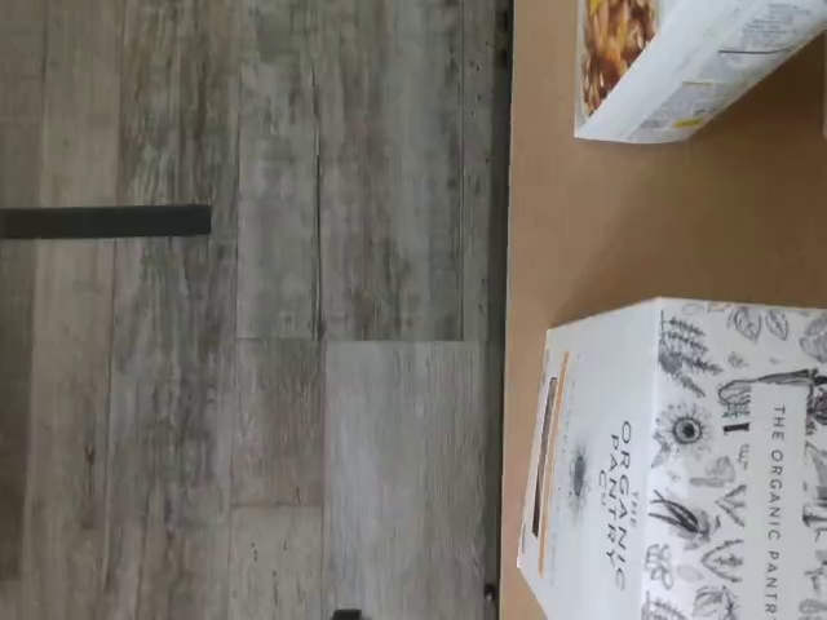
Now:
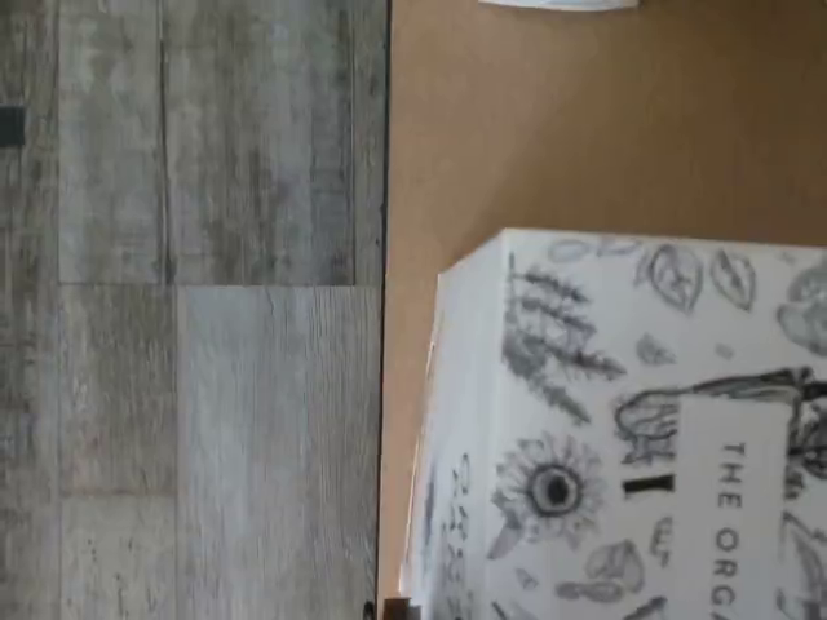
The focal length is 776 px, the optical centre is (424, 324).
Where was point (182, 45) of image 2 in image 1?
[333, 160]
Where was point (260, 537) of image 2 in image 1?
[388, 541]
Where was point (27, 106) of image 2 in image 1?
[214, 204]
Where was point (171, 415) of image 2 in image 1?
[319, 442]
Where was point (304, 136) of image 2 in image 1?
[424, 227]
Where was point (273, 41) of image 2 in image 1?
[401, 157]
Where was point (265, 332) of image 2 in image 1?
[393, 377]
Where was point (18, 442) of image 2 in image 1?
[199, 464]
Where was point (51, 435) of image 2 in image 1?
[225, 458]
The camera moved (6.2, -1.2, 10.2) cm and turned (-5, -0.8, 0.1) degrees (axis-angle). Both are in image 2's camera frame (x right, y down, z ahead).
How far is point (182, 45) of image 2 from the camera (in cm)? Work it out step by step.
Same point in image 1: (333, 160)
Lens distortion: small
Corrected for the turn = (333, 160) rotated by (5, 0.8, -0.1) degrees = (342, 88)
Parallax in x = 342 − 182 = 160 px
Pixels from centre = 342 − 424 = -82 px
Depth = (focal length × move right − pixels from centre × move ahead) / parallax = (776 × 6.2 − (-82) × 10.2) / 160 = (4811.2 − (-836.4)) / 160 = 5647.6 / 160 = 35.3 cm
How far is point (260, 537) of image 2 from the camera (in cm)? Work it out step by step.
Same point in image 1: (388, 541)
Lens distortion: small
Corrected for the turn = (388, 541) rotated by (5, 0.8, -0.1) degrees = (400, 470)
Parallax in x = 400 − 260 = 140 px
Pixels from centre = 400 − 424 = -24 px
Depth = (focal length × move right − pixels from centre × move ahead) / parallax = (776 × 6.2 − (-24) × 10.2) / 140 = (4811.2 − (-244.8)) / 140 = 5056 / 140 = 36.1 cm
